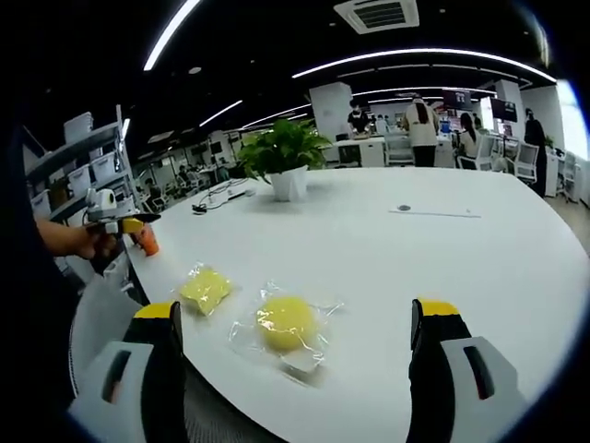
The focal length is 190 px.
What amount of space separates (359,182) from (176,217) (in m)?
1.050

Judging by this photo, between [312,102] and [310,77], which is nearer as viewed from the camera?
[310,77]

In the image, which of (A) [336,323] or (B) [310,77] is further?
(B) [310,77]

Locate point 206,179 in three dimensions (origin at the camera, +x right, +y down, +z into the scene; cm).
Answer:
(-276.8, -118.6, 550.5)

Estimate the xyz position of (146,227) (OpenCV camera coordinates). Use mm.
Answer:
(-563, 37, 570)

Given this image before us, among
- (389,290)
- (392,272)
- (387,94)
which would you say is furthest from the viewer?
(387,94)

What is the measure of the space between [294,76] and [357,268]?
4692 millimetres

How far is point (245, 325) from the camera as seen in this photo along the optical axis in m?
0.274

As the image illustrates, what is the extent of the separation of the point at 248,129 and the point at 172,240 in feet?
18.643

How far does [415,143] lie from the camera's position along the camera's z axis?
6.932 feet

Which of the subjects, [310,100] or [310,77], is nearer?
[310,77]

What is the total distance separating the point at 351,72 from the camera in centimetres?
401.9

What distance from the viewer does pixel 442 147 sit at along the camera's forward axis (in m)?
2.173

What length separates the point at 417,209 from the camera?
496mm

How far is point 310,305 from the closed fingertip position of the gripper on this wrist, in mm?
188

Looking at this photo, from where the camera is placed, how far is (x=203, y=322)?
0.940ft

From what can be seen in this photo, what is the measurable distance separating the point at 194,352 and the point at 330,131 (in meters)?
6.039

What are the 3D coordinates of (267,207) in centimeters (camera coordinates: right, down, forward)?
(-11.6, -4.3, 78.7)

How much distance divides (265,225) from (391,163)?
2.963 meters

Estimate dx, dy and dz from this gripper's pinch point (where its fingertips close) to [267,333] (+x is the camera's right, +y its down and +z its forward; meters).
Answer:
(-0.048, 0.095, 0.090)

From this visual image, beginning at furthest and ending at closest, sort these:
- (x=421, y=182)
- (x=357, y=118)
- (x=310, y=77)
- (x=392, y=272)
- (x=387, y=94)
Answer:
(x=387, y=94)
(x=310, y=77)
(x=357, y=118)
(x=421, y=182)
(x=392, y=272)

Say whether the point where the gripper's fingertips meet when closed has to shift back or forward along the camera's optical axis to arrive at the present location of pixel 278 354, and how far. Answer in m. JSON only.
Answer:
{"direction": "forward", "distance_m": 0.088}

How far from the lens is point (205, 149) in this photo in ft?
18.153

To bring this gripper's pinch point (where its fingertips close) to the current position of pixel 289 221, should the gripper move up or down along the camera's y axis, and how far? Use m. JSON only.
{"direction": "up", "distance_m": 0.045}

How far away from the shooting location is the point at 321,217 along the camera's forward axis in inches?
23.28

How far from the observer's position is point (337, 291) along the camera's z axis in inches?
12.17

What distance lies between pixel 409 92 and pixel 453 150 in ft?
14.060
